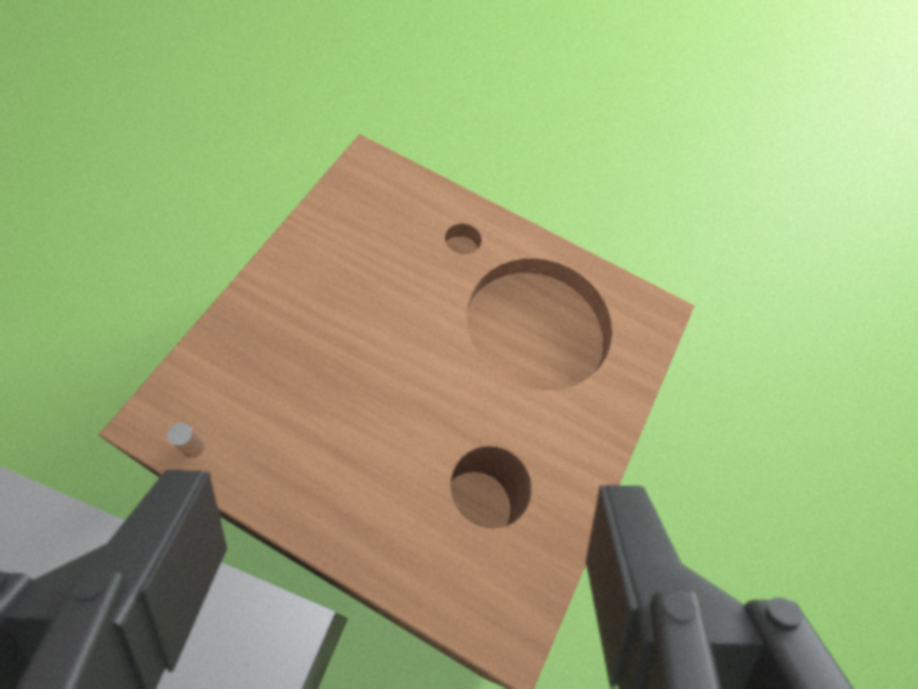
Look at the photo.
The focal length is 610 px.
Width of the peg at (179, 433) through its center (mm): 6
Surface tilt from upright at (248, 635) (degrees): 90
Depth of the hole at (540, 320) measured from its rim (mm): 9
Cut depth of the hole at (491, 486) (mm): 32
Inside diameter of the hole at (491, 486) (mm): 23
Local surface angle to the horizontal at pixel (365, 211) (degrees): 0
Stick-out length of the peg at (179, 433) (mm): 13
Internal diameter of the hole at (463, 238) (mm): 13
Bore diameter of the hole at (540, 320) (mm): 47
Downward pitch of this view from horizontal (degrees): 64
